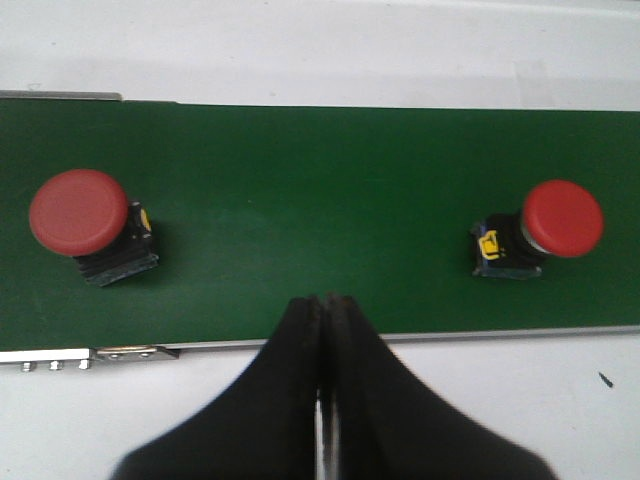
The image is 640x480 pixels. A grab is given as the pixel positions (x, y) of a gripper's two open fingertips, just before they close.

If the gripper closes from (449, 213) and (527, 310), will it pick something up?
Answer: No

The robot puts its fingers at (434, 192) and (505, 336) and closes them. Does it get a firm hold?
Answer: No

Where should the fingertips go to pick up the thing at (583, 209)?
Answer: [[498, 188], [567, 286]]

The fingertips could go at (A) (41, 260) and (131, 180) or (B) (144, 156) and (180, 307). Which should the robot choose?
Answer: A

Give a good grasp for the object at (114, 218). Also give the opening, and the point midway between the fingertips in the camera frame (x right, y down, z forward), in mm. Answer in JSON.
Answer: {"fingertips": [[45, 276], [150, 186]], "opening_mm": 65, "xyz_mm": [-110, 6, 245]}

